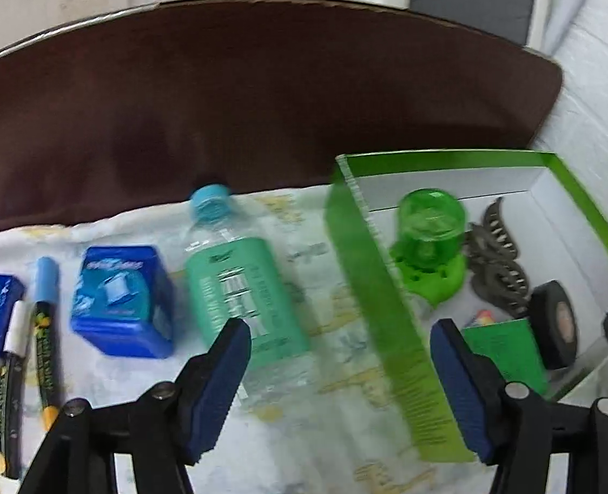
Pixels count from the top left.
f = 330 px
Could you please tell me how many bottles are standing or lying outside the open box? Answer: There is one bottle outside the open box.
What's the length of the vector from the green packet @ (506, 351) to the green label @ (241, 292)? [inches] Answer: 6.7 in
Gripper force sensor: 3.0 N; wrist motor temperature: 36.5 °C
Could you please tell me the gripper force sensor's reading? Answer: 3.0 N
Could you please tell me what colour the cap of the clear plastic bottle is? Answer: Blue
State how much farther from the camera the spot at pixel (591, 221) is than the green packet @ (506, 351). [inches] Answer: 3.0 in
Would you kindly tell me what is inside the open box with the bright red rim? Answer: The box's rim is green, not red; it holds a green container, a dark hair claw clip and a few other items.
